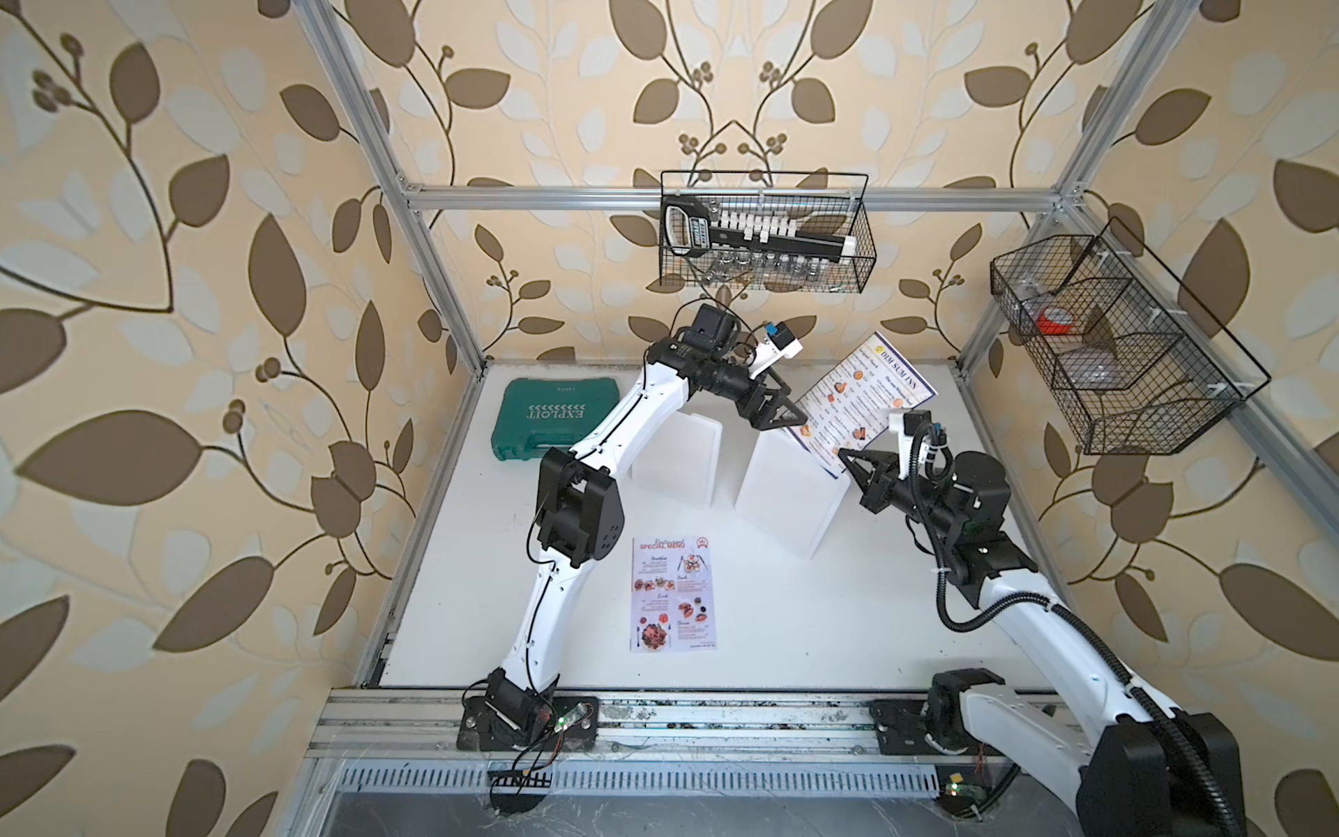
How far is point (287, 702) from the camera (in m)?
0.710
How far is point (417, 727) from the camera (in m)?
0.769
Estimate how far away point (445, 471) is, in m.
1.100
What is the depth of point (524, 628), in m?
0.639
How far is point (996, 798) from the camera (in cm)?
69.0
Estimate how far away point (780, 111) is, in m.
0.832
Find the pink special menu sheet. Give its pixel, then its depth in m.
(673, 596), 0.881 m
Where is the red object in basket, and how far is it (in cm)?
(1047, 326), 82.5 cm
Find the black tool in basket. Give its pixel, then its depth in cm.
(692, 222), 85.1 cm
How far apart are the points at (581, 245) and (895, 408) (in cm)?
67.2
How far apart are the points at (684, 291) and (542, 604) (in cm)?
71.1
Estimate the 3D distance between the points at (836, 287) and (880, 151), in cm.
23.9
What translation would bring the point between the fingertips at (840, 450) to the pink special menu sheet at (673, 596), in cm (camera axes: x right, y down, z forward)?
-25.6, 25.6, 10.2
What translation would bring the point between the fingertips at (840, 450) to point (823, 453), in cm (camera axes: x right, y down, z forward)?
-2.0, 0.4, 1.6
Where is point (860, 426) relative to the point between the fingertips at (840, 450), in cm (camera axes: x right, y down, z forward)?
2.4, -3.7, -2.0
